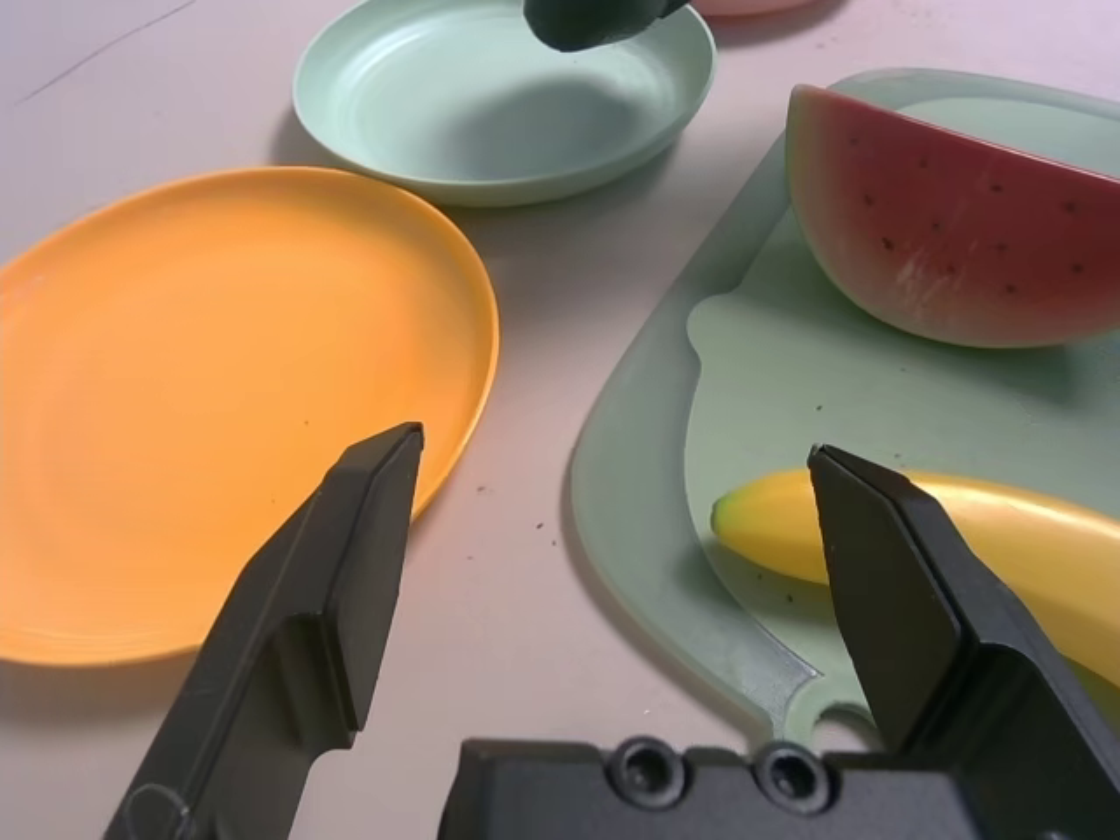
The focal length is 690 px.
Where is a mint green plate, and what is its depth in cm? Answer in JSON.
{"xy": [457, 105], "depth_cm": 34.2}
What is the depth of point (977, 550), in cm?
16.5
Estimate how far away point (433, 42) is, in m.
0.371
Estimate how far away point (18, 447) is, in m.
0.234
